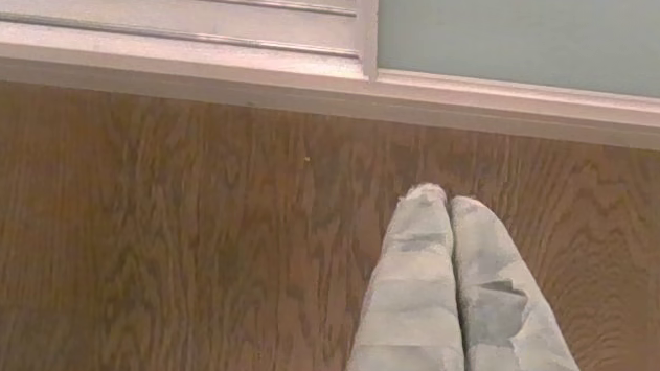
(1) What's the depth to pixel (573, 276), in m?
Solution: 0.648
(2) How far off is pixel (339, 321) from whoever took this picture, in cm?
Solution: 63.7
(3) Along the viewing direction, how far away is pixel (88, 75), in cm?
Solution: 68.9
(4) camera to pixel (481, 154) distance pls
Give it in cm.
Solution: 68.1
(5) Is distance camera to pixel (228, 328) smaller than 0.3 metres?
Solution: No
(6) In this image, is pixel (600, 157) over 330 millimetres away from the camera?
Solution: Yes
